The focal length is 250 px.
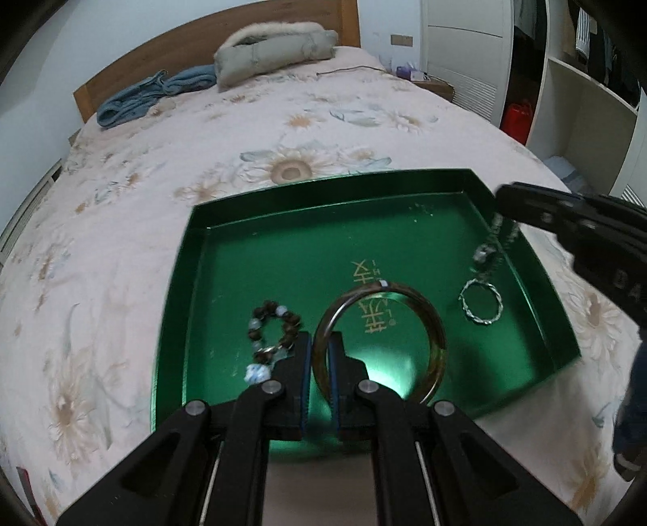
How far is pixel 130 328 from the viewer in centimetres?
17.8

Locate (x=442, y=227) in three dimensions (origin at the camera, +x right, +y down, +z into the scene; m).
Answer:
(0.117, -0.043, 0.215)

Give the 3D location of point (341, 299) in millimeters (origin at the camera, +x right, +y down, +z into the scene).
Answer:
(10, 13, 122)

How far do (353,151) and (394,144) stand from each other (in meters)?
0.07

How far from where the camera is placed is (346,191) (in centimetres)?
23.4

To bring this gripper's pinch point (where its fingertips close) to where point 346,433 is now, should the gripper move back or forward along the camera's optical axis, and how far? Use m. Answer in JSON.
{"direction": "back", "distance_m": 0.069}

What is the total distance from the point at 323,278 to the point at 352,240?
0.04m

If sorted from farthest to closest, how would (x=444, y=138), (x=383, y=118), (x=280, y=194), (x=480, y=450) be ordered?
(x=383, y=118) > (x=444, y=138) > (x=280, y=194) > (x=480, y=450)

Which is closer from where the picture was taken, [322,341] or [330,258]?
[322,341]

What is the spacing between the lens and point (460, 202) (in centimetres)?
23.4

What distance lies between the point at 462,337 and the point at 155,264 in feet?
0.95

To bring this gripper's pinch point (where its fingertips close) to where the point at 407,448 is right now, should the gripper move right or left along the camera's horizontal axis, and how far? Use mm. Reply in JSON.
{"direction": "right", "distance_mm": 22}

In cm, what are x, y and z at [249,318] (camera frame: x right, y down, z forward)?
(-5.3, 3.5, 18.0)

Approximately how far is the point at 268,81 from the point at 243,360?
3.323ft

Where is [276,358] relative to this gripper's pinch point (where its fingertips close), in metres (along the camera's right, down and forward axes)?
(-0.028, 0.021, 0.022)

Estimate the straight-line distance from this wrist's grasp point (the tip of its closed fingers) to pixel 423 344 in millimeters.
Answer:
76

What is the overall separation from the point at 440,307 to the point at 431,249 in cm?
5.6

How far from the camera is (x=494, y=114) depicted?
0.85 meters

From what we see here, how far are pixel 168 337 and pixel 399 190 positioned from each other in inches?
9.73

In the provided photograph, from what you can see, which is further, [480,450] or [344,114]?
[344,114]

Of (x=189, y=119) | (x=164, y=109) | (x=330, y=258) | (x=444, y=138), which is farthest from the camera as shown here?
(x=164, y=109)

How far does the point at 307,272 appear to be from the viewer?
19.9 centimetres

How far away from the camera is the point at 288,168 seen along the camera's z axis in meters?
0.29

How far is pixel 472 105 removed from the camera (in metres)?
0.96

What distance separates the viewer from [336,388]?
77mm

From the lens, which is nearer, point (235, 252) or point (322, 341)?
point (322, 341)

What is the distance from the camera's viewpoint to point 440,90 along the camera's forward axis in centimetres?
101.2
